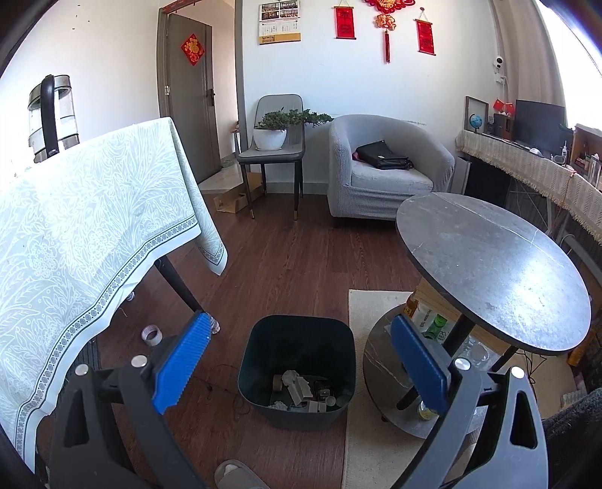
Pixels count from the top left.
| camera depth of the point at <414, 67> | 45.2in |
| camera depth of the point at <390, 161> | 48.2in |
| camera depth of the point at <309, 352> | 22.7in |
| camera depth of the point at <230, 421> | 20.1in |
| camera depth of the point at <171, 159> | 15.9in |
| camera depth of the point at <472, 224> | 14.4in |
